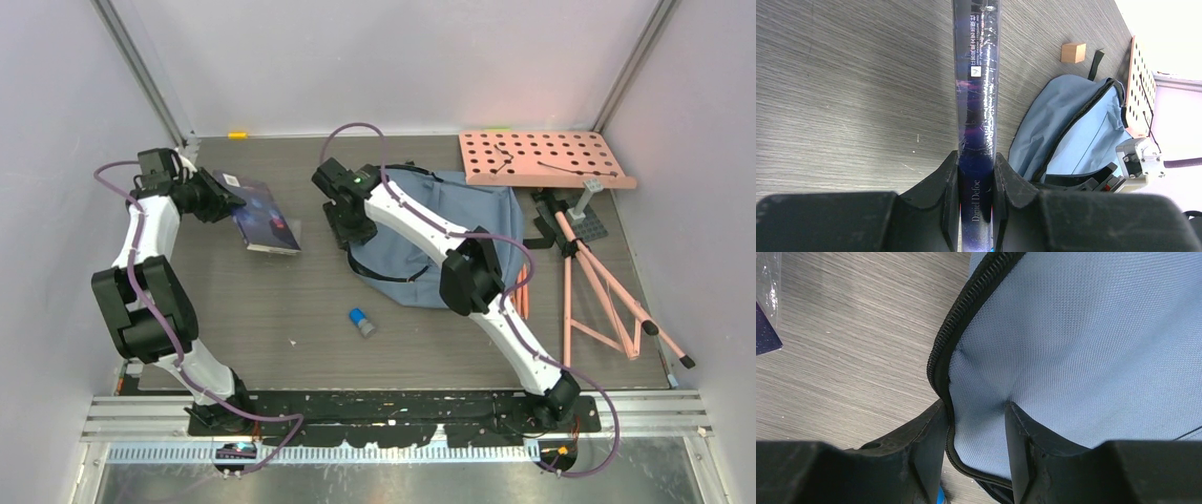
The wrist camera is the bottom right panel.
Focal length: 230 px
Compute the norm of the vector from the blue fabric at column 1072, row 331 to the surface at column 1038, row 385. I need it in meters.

0.037 meters

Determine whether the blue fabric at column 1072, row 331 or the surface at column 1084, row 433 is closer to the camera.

the blue fabric at column 1072, row 331

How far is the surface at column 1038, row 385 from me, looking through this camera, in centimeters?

13.6 centimeters

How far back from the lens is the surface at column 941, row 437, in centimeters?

11.3 centimeters

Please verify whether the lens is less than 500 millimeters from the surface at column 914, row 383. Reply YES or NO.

YES

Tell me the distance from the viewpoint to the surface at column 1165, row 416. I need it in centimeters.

15.8 centimeters

